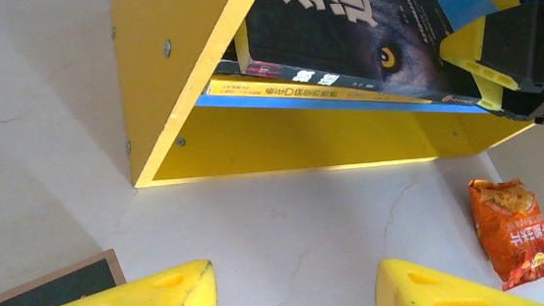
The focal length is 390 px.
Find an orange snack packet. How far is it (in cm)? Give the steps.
Position in the image: (513, 236)
Edge pixels: (494, 183), (530, 280)
Apparent size = √((530 - 494)² + (280 - 183)²) = 103 px
Real size ≈ 13.0 cm
Depth = focal length · real size / apparent size = 390 · 13.0 / 103 = 49.2 cm
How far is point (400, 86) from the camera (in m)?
0.264
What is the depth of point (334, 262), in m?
0.386
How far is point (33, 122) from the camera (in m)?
0.310
